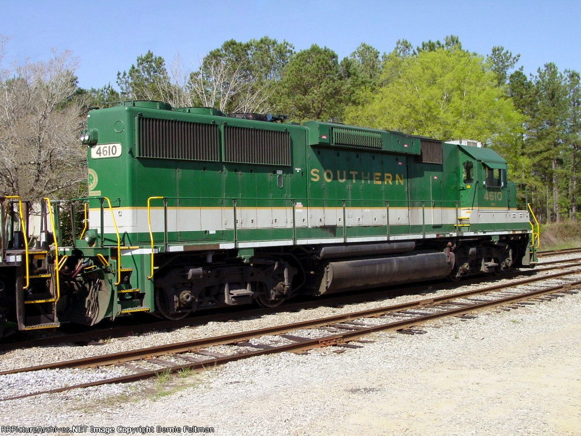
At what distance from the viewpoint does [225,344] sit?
820cm

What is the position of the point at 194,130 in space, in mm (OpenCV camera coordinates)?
(-1777, -1619, 9930)

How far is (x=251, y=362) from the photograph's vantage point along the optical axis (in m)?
7.25

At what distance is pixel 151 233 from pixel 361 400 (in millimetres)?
4851

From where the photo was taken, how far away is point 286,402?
5512 mm

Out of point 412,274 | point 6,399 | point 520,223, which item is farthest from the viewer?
point 520,223

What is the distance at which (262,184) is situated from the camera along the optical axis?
10992 mm

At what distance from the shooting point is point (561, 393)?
18.6 ft

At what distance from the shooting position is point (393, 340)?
28.0 feet

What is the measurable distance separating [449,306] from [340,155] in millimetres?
4178

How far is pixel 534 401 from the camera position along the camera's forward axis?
5.39 m

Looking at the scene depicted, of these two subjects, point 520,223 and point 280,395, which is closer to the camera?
point 280,395

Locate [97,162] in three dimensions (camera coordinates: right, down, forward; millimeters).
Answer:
(-3459, -990, 9562)

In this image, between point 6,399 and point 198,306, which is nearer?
point 6,399

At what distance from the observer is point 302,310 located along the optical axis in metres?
11.2

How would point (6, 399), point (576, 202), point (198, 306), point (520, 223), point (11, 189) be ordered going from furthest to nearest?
point (576, 202)
point (11, 189)
point (520, 223)
point (198, 306)
point (6, 399)

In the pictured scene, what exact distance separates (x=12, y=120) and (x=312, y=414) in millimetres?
21216

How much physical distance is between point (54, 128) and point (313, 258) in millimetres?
13817

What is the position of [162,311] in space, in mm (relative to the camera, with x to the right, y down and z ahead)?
(-2250, 1641, 9391)

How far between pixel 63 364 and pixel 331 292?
6120 mm

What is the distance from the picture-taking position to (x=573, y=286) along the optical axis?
14.2 metres

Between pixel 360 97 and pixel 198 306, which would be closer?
pixel 198 306

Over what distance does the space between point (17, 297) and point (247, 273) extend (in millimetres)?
4173
